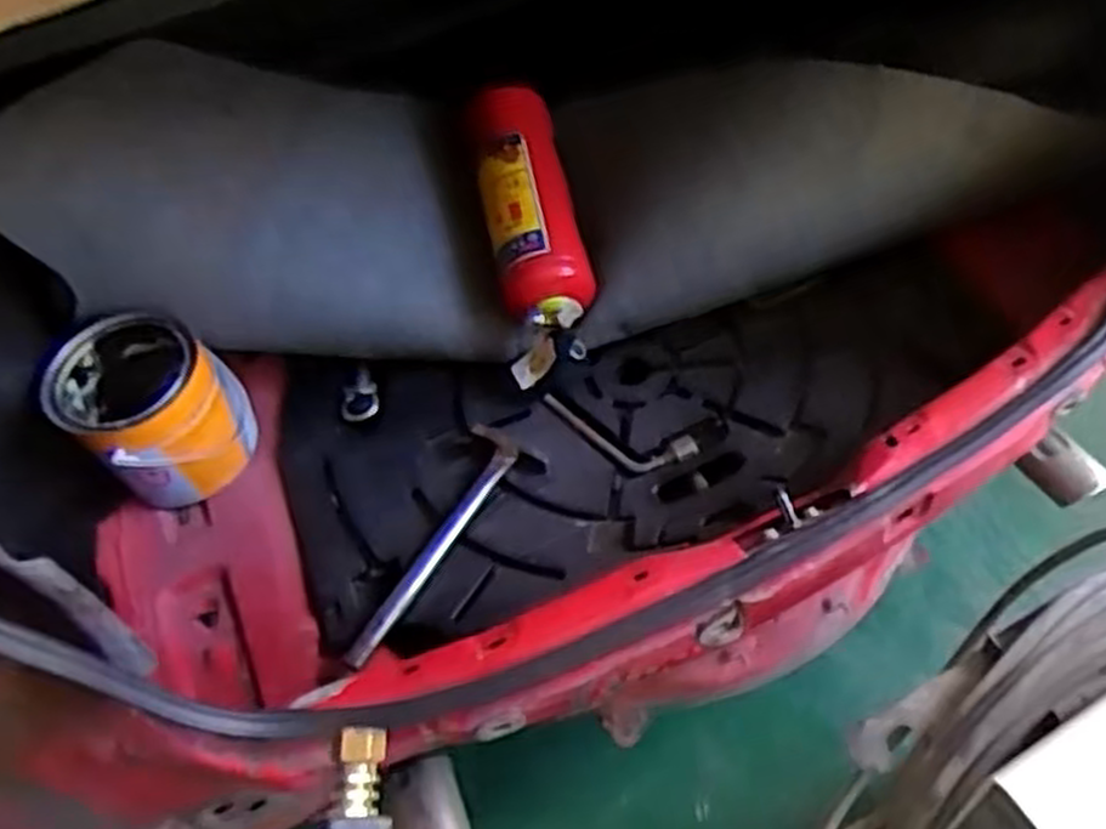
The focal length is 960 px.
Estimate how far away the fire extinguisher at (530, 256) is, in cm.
119.7
